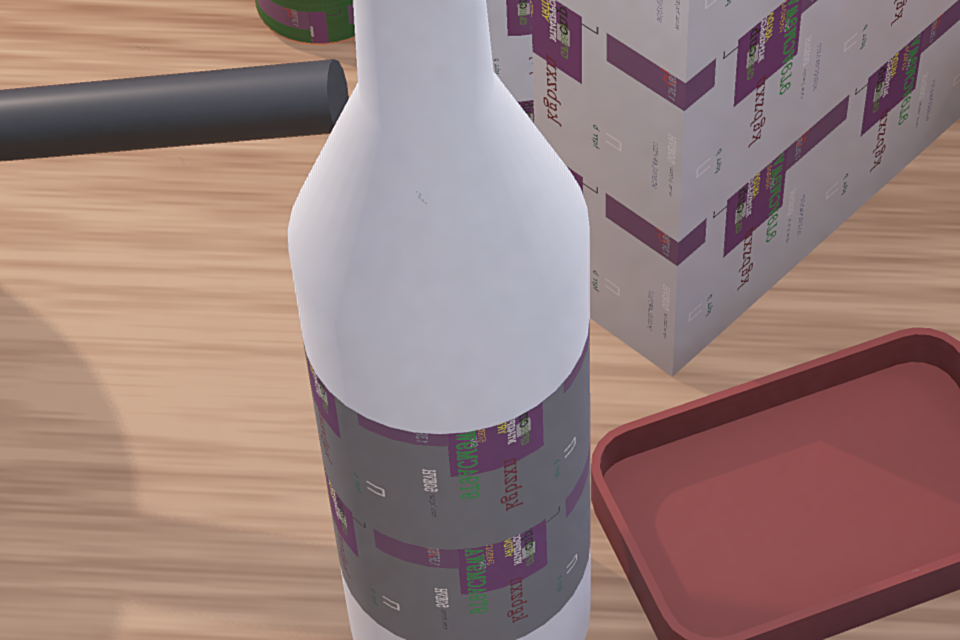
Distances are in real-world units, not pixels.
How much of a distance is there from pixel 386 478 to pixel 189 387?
19.2cm

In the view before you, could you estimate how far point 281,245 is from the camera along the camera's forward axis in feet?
2.70

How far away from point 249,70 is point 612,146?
11.6 centimetres

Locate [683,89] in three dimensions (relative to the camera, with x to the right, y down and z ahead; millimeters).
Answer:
(59, -67, 670)

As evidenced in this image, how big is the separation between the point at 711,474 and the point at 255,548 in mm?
150

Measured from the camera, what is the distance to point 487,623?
66.3 cm

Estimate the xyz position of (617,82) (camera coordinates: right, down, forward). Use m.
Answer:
(0.041, -0.071, 0.693)

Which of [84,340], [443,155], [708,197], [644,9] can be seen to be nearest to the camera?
[443,155]

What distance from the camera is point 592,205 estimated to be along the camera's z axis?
749 millimetres

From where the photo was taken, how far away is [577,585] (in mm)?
685

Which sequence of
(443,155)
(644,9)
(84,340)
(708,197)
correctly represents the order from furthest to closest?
(84,340), (708,197), (644,9), (443,155)

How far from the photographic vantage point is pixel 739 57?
2.245 feet

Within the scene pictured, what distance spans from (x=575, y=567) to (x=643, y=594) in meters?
0.05

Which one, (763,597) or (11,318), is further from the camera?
(11,318)

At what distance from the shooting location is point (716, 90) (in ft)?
2.25

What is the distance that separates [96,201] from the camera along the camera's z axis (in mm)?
840

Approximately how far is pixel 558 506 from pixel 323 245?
0.12 metres

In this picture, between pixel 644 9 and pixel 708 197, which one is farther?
pixel 708 197

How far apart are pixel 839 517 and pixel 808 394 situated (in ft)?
0.16

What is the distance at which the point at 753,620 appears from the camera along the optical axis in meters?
0.72

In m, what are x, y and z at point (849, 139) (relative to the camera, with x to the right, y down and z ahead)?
(0.125, -0.061, 0.781)

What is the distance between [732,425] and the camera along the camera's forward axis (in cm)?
76.4
